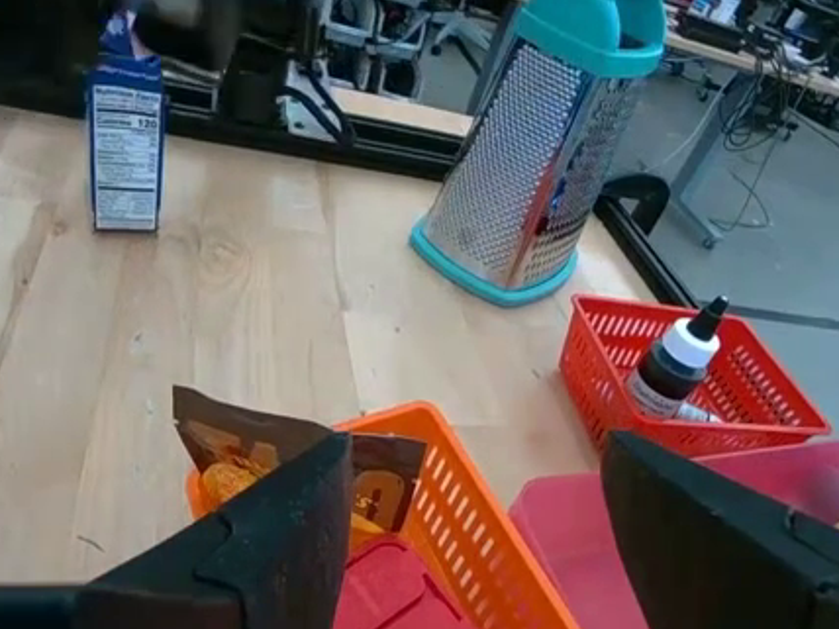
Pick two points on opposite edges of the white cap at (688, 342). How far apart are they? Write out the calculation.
True size: about 2.6 cm
Edges: (669, 330), (710, 357)
Size in pixels = sqrt((710 - 669)^2 + (357 - 330)^2) = 49 px
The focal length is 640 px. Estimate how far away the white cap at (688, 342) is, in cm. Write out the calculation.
Depth = focal length * true size / size in pixels = 640 * 2.6 / 49 = 34.0 cm
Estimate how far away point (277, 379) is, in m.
0.37
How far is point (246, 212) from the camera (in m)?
0.49
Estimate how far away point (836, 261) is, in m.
3.19
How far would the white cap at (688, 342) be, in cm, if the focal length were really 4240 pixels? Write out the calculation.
Depth = focal length * true size / size in pixels = 4240 * 2.6 / 49 = 225.0 cm
